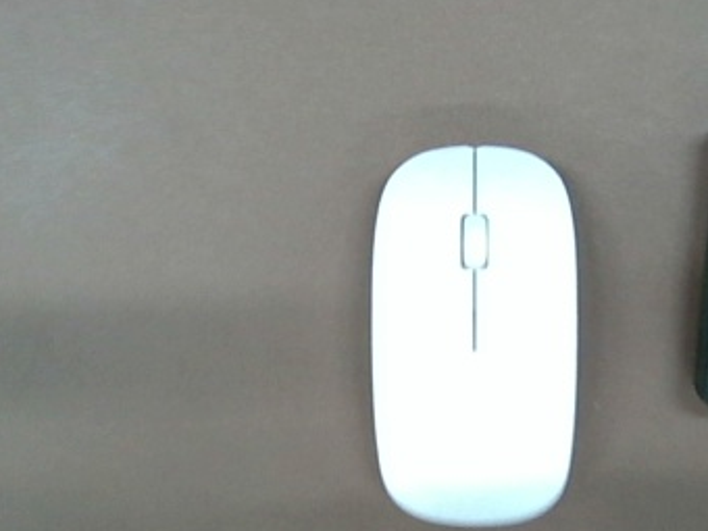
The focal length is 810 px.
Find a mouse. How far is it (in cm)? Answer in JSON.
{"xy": [475, 302], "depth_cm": 22.2}
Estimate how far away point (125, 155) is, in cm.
24.3
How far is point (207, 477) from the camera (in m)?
0.256
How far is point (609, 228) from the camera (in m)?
0.240
